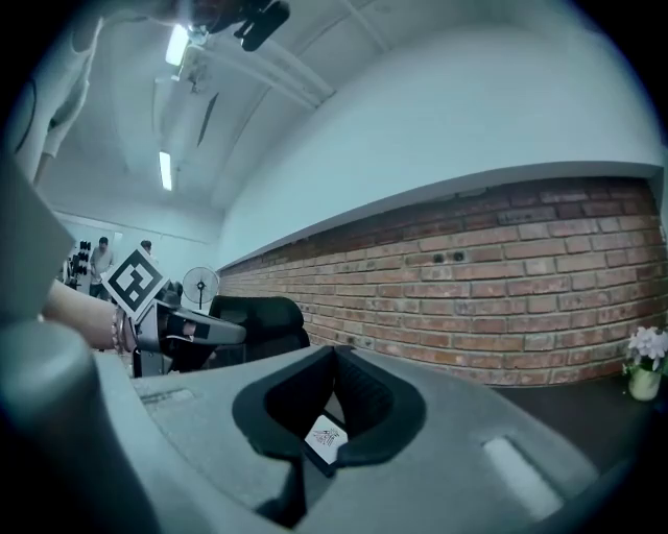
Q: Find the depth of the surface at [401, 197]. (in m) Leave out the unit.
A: 0.539
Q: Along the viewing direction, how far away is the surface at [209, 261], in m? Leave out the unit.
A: 3.143
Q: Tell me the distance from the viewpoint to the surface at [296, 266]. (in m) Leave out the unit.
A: 1.104
